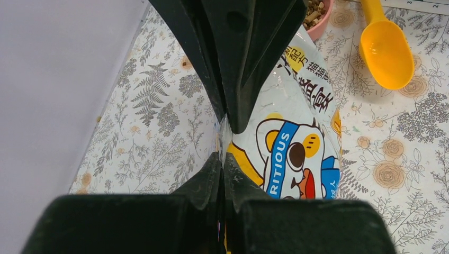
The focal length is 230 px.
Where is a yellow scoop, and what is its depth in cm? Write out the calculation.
Pixel: (385, 52)
Edges: (360, 54), (403, 33)
Span in the image = √((403 − 360)² + (54 − 33)²) = 48 px
Real span ≈ 6.9 cm
Distance = focal length × real span / span in the image = 230 × 6.9 / 48 = 33.1 cm
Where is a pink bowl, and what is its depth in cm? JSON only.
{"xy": [315, 32], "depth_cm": 38.9}
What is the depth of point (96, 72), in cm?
54.0
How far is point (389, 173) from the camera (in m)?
0.33
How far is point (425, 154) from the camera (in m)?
0.33
